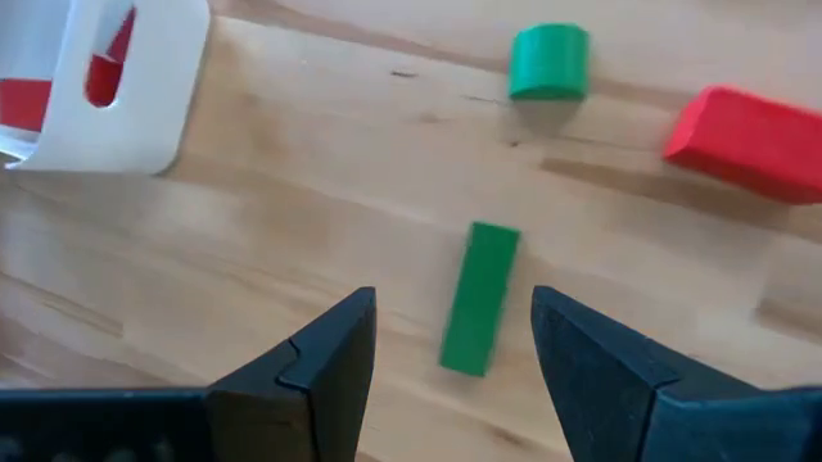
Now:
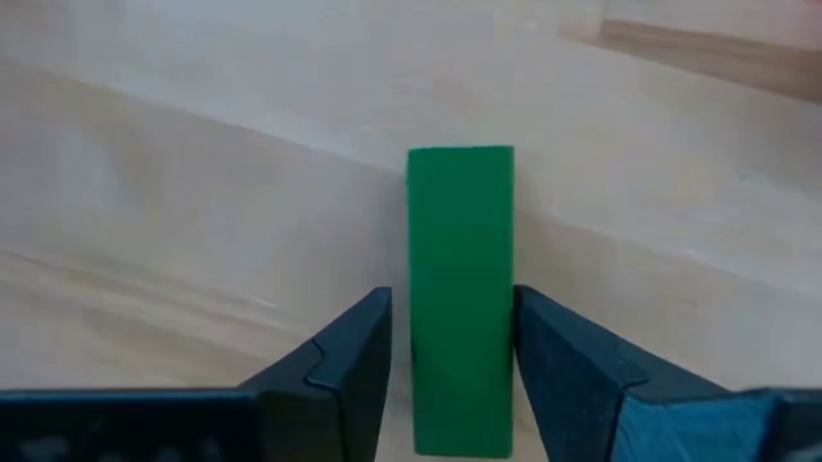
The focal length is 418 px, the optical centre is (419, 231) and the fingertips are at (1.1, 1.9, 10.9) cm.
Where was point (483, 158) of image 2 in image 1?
[500, 234]
